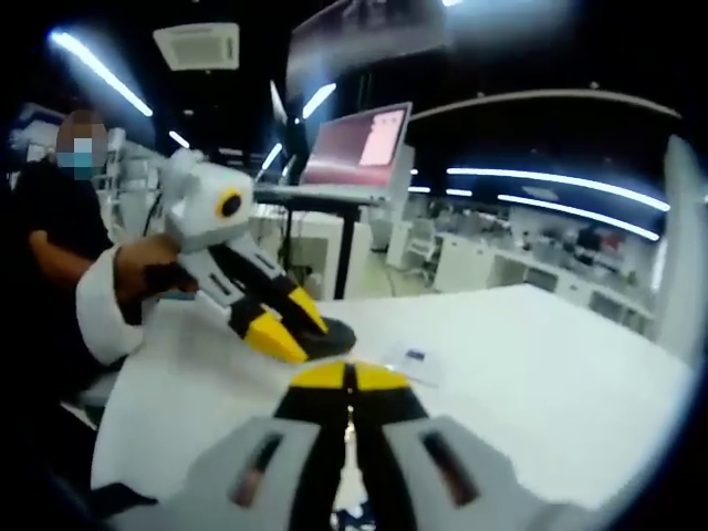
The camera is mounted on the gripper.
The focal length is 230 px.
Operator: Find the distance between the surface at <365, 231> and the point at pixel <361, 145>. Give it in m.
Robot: about 1.39 meters
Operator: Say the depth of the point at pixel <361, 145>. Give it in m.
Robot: about 0.52 meters
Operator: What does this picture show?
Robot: A gripper's view of a white table in an office, where a person on the left holds another gripper with its jaws around a dark object.
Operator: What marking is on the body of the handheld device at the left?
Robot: A yellow ring around a black circle
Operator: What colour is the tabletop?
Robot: The tabletop is white.
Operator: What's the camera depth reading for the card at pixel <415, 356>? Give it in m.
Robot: about 0.26 meters
